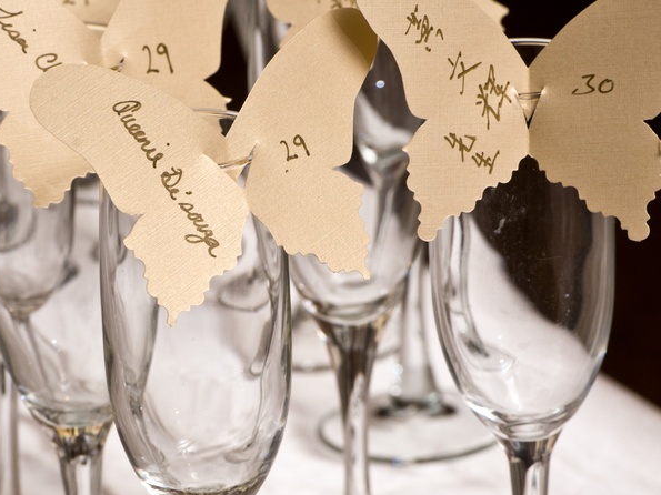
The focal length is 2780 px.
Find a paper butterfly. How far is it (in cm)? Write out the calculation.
Location: (193, 177)
Endpoints: (98, 171), (350, 147)
Size in the image = sqrt((350 - 98)^2 + (171 - 147)^2) = 253 px
Physical size: about 6.8 cm
Distance from the camera = focal length * physical size / size in the image = 2780 * 6.8 / 253 = 74.7 cm
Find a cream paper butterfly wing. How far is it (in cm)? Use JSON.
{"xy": [448, 88], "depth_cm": 76.5}
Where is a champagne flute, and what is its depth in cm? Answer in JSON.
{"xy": [524, 401], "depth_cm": 79.3}
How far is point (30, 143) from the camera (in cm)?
80.9
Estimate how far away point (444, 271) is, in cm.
78.8
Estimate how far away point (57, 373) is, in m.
0.84
